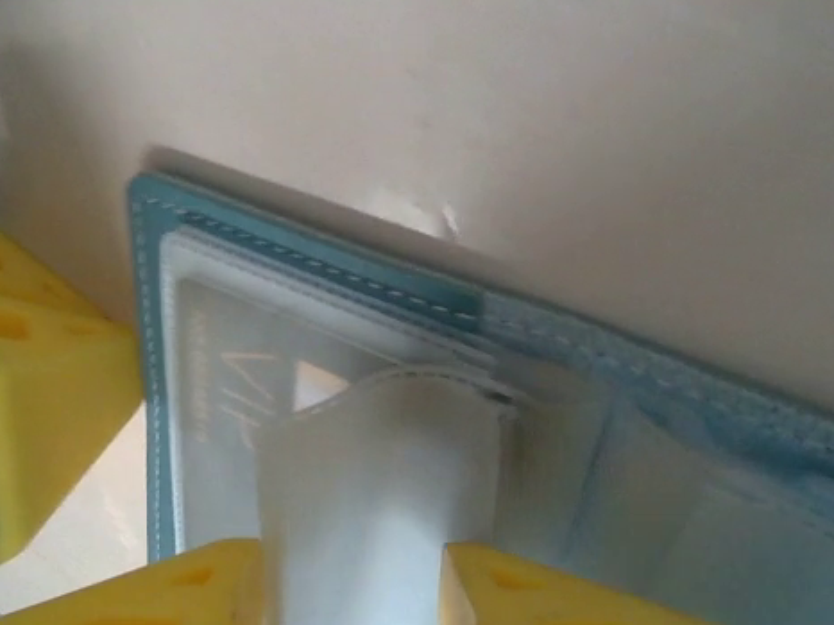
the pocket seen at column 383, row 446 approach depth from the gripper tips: 1.4 centimetres
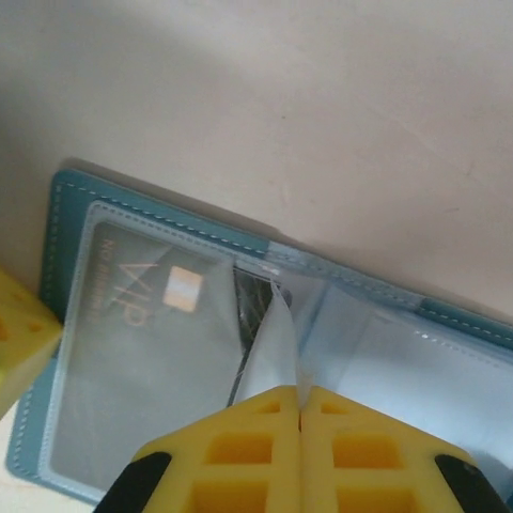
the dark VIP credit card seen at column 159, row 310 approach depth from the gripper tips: 3.0 centimetres
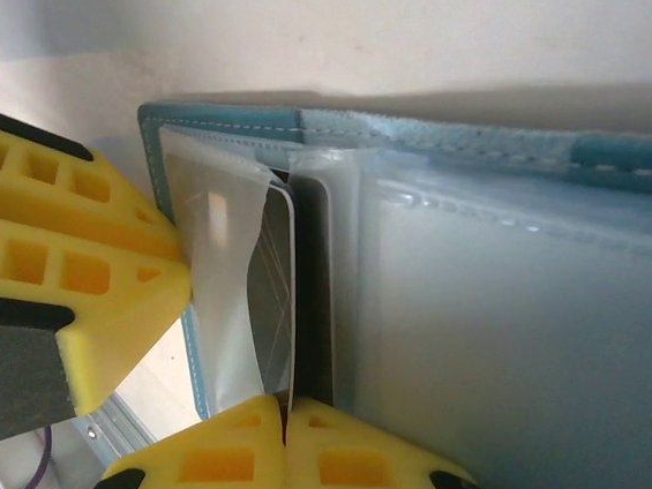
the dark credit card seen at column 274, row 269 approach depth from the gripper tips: 0.9 centimetres
